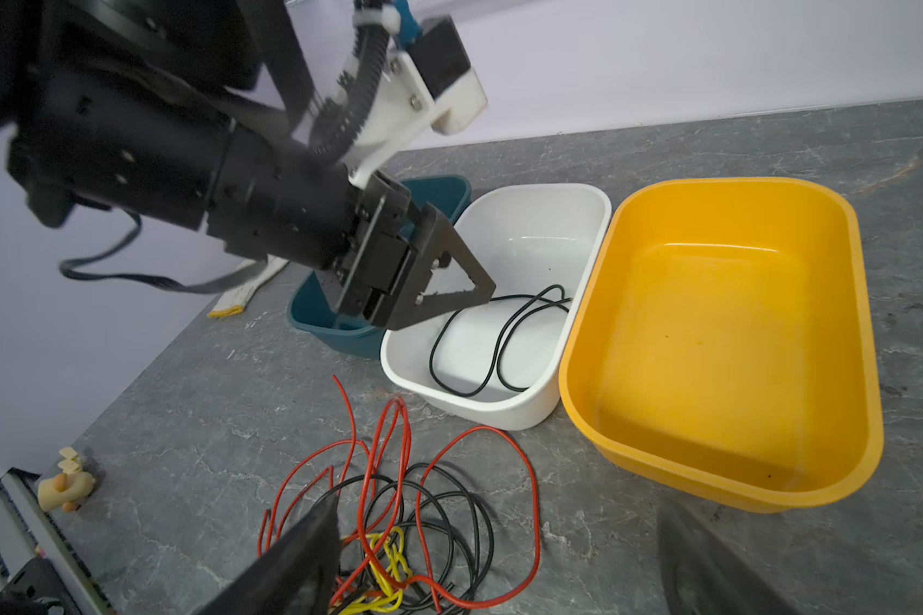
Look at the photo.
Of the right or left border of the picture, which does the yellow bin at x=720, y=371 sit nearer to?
right
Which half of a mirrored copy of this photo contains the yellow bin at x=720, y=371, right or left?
left
